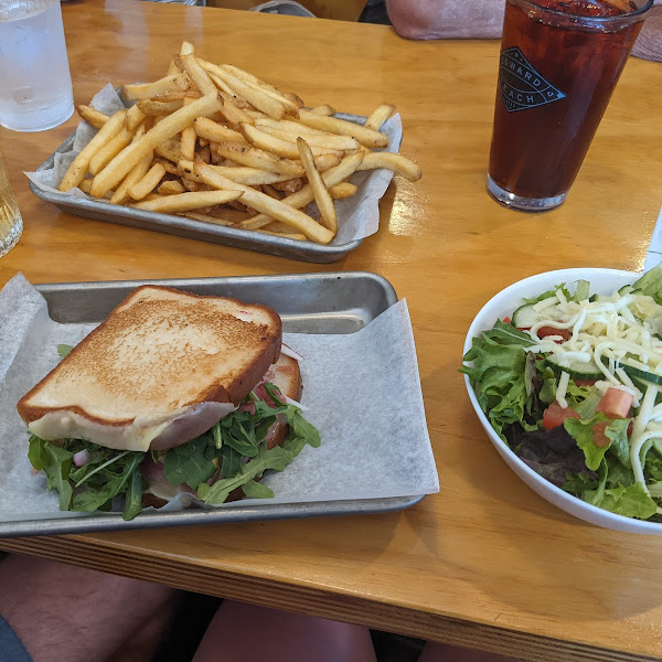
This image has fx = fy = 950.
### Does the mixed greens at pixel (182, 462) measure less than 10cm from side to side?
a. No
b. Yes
a

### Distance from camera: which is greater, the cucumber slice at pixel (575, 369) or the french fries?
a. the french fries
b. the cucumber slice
a

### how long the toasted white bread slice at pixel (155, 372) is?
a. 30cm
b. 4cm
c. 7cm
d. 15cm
d

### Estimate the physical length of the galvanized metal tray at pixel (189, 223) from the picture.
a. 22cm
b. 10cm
a

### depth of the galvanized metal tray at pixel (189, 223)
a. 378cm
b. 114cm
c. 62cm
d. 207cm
c

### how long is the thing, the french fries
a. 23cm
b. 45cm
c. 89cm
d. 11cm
a

